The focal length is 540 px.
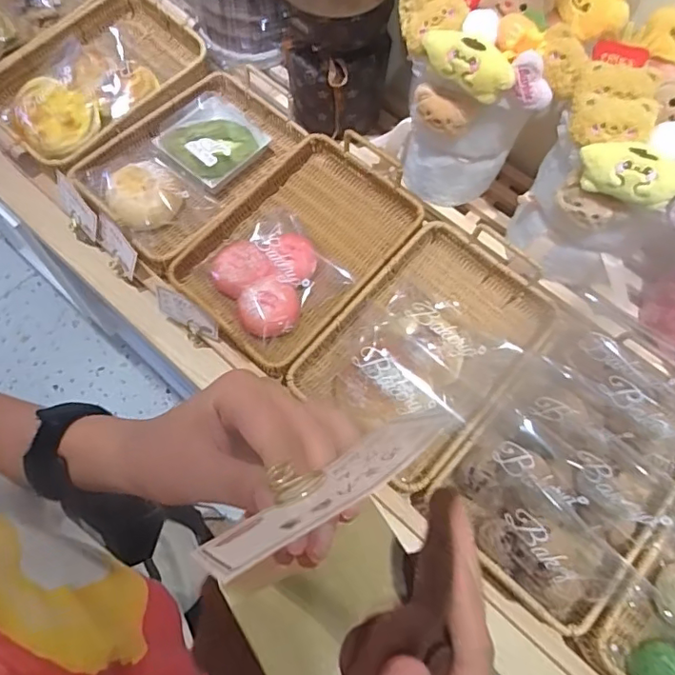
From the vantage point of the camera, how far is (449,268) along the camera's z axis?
725mm

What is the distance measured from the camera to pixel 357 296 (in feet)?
2.20

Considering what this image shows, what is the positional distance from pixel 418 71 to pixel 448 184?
0.562 ft

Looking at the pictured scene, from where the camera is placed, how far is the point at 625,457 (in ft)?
1.90

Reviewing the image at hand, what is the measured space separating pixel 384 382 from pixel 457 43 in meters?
0.36

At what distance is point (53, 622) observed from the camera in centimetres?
23.7

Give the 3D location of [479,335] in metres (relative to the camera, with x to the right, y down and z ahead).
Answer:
(0.169, -0.003, 0.658)

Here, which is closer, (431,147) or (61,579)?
(61,579)

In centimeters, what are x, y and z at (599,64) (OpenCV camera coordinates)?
(26.1, -27.4, 54.5)

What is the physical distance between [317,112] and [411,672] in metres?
0.76

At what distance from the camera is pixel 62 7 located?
2.735 ft

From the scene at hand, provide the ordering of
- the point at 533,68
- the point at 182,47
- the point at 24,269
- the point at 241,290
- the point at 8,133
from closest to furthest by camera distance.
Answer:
the point at 533,68 → the point at 241,290 → the point at 8,133 → the point at 182,47 → the point at 24,269

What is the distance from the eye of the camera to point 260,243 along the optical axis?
2.324 ft

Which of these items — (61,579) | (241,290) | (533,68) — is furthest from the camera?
(241,290)

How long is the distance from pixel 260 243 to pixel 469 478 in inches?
15.17

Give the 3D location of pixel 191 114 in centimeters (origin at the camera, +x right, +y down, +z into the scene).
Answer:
(-21.7, -33.1, 78.4)

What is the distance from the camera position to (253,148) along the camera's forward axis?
0.77 meters

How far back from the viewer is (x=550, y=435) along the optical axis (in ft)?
1.94

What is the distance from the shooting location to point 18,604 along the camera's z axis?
0.732 feet

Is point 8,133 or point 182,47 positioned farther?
point 182,47

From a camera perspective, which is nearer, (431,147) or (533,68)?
(533,68)

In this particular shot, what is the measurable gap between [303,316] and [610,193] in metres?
0.37

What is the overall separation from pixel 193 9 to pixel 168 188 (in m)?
0.32
